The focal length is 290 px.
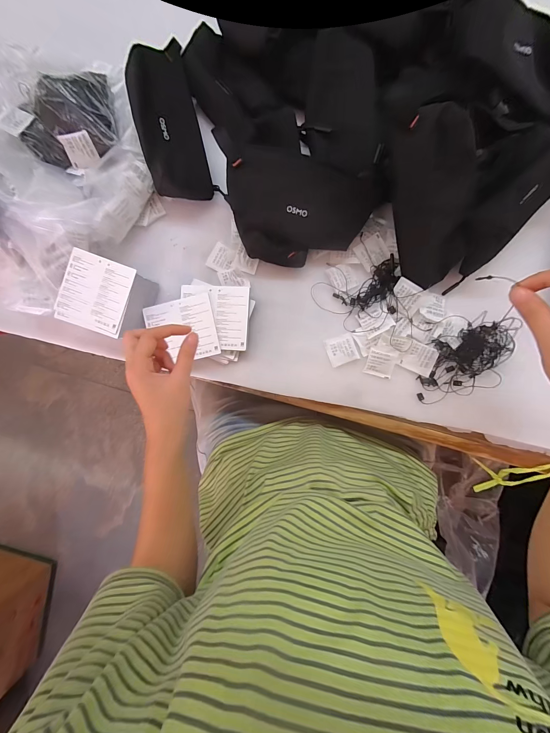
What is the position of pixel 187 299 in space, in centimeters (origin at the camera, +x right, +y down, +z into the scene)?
(-12.6, -9.7, 41.3)

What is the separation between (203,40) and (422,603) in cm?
68.7

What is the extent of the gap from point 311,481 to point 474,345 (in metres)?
0.275

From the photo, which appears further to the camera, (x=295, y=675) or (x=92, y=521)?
(x=92, y=521)

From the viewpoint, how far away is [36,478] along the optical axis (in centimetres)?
130.0

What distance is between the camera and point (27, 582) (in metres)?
1.193

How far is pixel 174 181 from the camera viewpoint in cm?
39.4

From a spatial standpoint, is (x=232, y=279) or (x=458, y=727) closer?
(x=458, y=727)

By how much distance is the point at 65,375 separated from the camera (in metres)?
1.370

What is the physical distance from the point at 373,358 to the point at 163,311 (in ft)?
1.005

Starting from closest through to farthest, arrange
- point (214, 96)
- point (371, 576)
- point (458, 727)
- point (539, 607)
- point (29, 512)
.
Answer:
point (458, 727), point (371, 576), point (539, 607), point (214, 96), point (29, 512)

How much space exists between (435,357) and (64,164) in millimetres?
600

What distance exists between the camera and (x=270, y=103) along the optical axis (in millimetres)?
392

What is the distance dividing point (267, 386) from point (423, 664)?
0.309m

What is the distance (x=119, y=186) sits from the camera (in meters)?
0.410

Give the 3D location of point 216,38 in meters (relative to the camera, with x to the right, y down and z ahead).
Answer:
(-0.080, -0.451, 0.394)

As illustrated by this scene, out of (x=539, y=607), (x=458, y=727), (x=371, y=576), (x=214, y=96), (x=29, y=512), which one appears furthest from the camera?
(x=29, y=512)

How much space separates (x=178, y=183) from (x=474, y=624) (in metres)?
0.551

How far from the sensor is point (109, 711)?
0.557 feet

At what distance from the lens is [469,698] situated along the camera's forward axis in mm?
162

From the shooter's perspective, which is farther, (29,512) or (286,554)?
(29,512)

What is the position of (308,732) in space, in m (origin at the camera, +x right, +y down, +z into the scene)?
(0.017, 0.194, 0.152)

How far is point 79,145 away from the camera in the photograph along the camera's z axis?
0.401m
